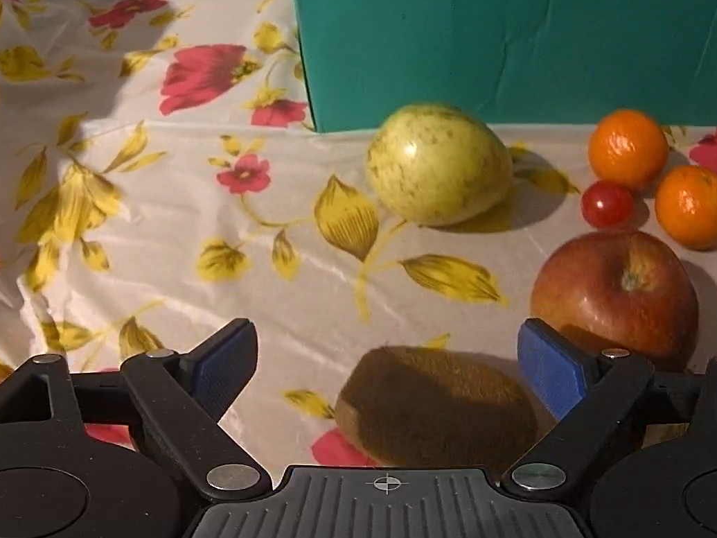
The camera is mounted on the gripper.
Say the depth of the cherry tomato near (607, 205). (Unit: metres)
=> 0.238
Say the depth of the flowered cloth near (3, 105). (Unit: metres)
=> 0.319
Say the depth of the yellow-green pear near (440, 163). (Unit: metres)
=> 0.214
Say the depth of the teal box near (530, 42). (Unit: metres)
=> 0.255
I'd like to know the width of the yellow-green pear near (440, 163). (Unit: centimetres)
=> 6.5
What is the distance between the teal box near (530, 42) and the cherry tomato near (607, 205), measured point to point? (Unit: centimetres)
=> 9.3
